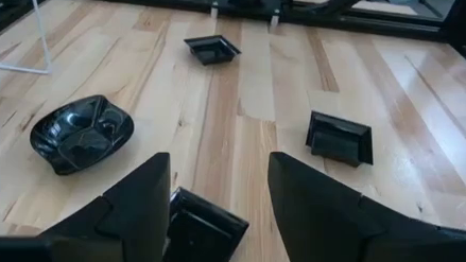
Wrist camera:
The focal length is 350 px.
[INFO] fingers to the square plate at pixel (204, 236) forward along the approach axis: 11 centimeters.
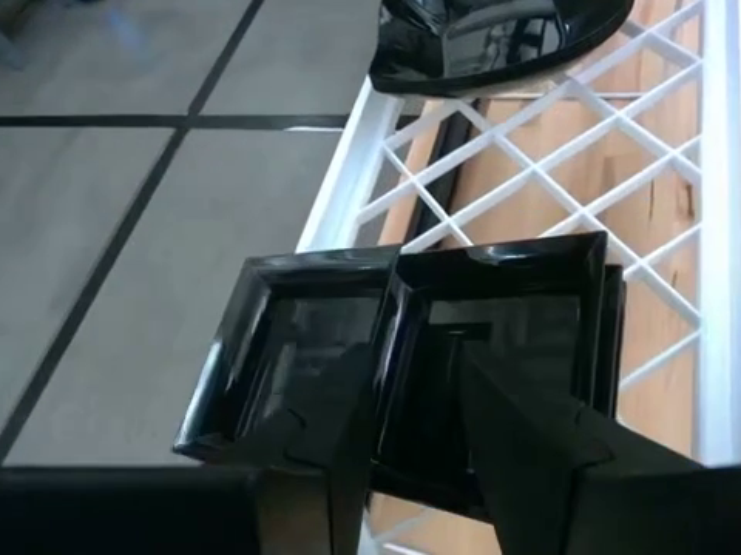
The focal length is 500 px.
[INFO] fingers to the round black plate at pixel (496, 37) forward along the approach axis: 10 centimeters.
